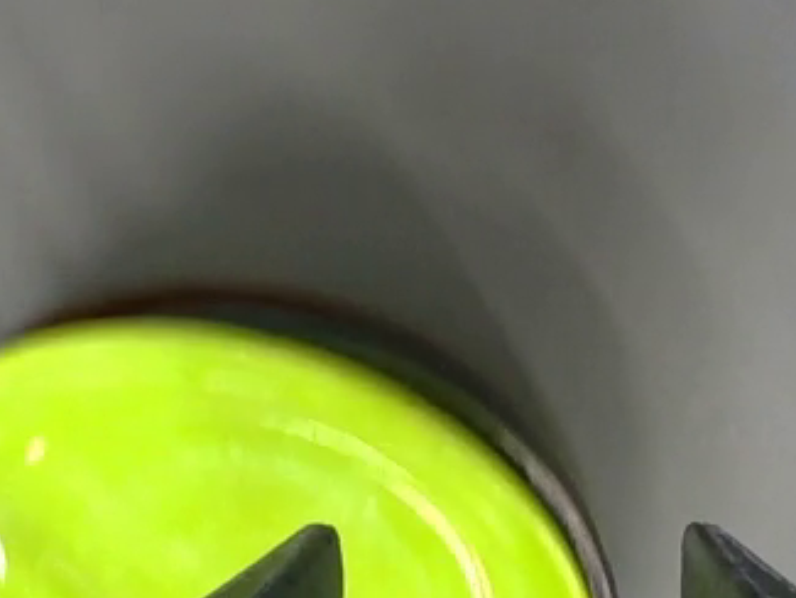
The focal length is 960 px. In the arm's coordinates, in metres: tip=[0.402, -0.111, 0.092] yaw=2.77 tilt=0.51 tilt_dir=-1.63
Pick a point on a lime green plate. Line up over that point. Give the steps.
Lime green plate: pixel (101, 469)
Where the gripper would land: (569, 383)
Offset right in the image: about -0.097 m
Offset up in the image: about -0.015 m
Image right, in the arm's axes = (cos(yaw), sin(yaw)) = (cos(2.77), sin(2.77)) = (-0.932, 0.363)
Image up, in the arm's axes = (-sin(yaw), cos(yaw)) = (-0.363, -0.932)
Move = offset right * image right + offset up * image up = -0.097 * (-0.932, 0.363) + (-0.015) * (-0.363, -0.932) = (0.096, -0.021) m
Goal = tip + move = (0.402, -0.111) + (0.096, -0.021) = (0.498, -0.132) m
Length of the move = sqrt(0.096^2 + (-0.021)^2) = 0.098 m
Lined up to begin with (within 0.02 m)? 0.098 >= 0.02, so no
